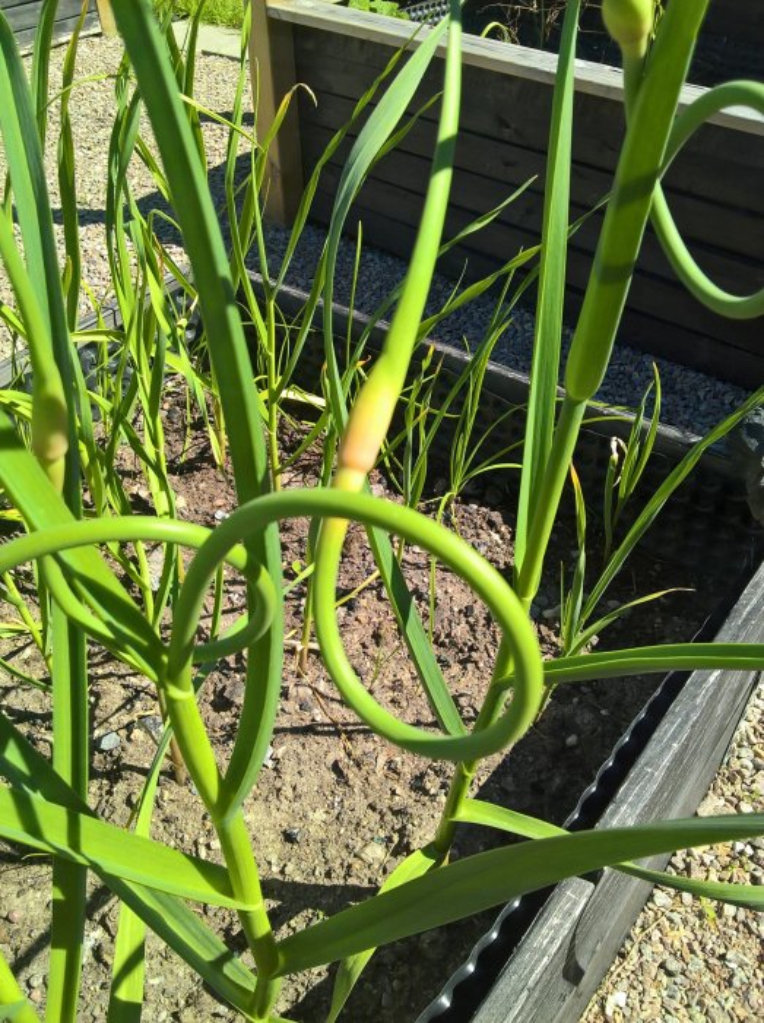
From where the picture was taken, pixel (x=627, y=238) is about 0.57m away.
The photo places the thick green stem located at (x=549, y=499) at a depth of 0.70m.
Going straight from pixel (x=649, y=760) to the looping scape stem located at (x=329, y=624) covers 0.55m.
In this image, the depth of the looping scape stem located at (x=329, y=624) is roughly 0.49m.
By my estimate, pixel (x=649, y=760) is 0.98m from the camera.
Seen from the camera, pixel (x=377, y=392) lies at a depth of 0.50m.
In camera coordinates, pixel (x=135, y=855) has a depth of 0.62m.
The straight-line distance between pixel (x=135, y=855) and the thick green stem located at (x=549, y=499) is 0.26m.
